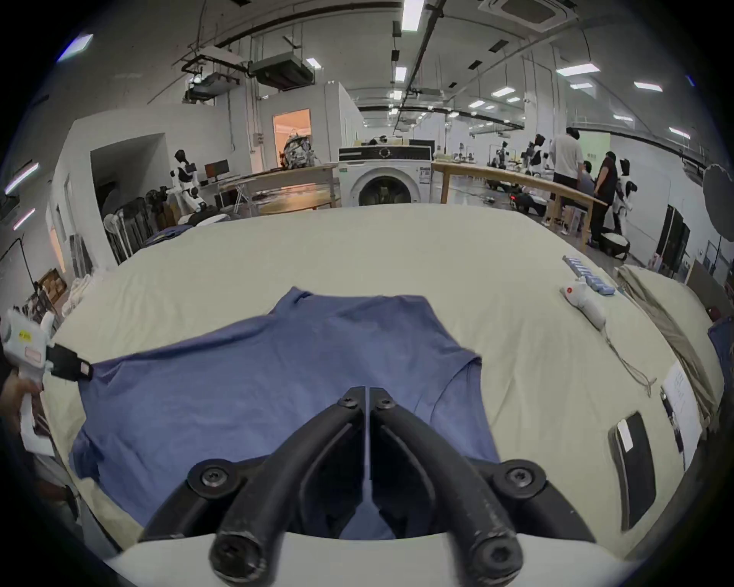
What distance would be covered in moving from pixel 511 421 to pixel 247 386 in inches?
12.05

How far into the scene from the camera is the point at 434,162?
1.19 metres

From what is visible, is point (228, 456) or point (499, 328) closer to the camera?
point (228, 456)

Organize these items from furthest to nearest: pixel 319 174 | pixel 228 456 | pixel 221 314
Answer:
pixel 319 174
pixel 221 314
pixel 228 456

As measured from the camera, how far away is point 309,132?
507.4 cm

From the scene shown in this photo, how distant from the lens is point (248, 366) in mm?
249

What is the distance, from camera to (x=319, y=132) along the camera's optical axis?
4.88 m

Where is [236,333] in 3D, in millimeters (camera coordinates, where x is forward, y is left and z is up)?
(292, 200, -61)

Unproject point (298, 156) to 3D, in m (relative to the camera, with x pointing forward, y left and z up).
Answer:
(1.361, 0.506, 1.023)

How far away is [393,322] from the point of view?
0.29 metres

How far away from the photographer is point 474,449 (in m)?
0.15

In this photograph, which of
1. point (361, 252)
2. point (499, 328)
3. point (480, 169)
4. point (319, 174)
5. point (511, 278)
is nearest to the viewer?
point (499, 328)

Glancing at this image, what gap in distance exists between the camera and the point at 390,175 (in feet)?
4.09

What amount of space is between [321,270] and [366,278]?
3.96 inches

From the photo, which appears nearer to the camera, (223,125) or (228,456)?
(228,456)

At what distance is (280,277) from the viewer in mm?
428

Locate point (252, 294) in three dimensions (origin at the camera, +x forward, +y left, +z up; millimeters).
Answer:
(382, 219, -2)

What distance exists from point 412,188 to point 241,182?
1.26 meters

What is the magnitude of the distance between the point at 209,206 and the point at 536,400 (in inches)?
179.50

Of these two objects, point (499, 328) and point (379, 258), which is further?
point (379, 258)

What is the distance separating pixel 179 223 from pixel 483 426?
442.7cm

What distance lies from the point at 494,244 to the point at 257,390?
628mm

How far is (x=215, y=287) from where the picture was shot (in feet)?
1.36
